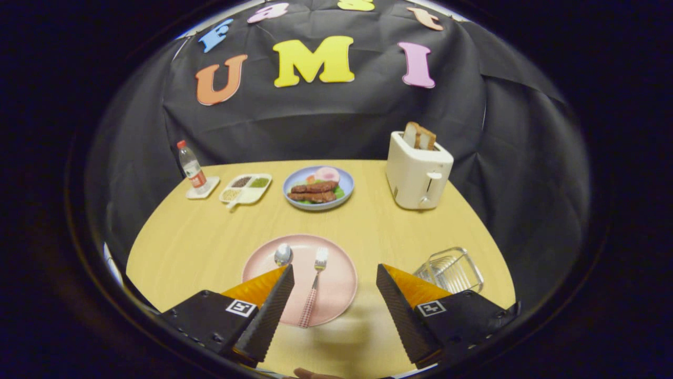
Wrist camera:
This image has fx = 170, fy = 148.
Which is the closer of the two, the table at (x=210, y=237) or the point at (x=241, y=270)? The point at (x=241, y=270).
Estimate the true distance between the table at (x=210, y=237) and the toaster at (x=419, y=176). Approx. 0.532 m.
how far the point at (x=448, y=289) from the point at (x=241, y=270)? Approx. 0.403 m.
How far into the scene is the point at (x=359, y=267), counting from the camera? Approx. 0.288 m.
